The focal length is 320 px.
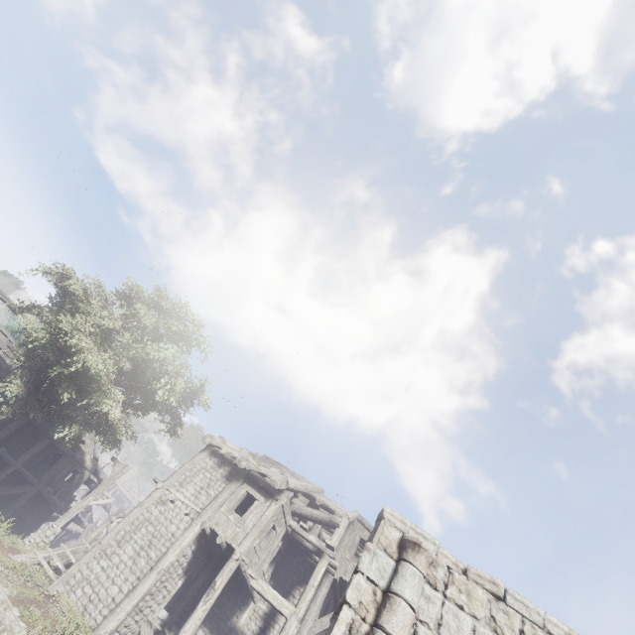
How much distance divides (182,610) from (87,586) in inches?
181

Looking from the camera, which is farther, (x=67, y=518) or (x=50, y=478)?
(x=50, y=478)

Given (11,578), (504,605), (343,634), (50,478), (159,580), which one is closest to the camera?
(343,634)

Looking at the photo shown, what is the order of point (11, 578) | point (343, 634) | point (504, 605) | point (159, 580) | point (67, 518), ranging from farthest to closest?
point (67, 518), point (159, 580), point (11, 578), point (504, 605), point (343, 634)

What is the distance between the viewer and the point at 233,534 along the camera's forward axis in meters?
13.4

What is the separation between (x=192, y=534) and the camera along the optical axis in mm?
13273

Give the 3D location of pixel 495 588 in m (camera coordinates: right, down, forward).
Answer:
(3.74, 5.70, 6.67)

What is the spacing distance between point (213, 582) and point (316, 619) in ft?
23.0

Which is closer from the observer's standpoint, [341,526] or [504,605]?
[504,605]

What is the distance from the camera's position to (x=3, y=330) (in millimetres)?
20594

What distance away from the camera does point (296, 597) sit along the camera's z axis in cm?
1529

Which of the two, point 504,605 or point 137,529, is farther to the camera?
point 137,529

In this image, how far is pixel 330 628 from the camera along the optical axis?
21.0ft

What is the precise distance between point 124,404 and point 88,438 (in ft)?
46.4

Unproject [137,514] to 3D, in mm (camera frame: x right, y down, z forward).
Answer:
(-7901, 8641, 13930)

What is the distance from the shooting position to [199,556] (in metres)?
14.2

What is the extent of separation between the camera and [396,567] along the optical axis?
6.83m

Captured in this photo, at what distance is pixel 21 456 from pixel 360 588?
23357 millimetres

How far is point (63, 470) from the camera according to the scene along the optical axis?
79.7 feet

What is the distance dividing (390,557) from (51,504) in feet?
85.9

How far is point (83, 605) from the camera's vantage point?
11.3m

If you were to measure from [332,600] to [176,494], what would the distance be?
1138cm

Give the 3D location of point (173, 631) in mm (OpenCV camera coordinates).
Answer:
(-6359, 13831, 13984)
